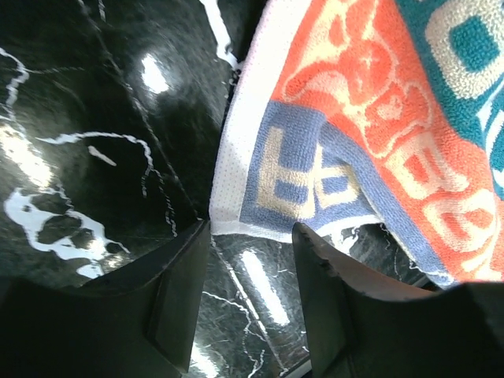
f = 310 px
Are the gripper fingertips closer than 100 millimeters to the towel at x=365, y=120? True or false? true
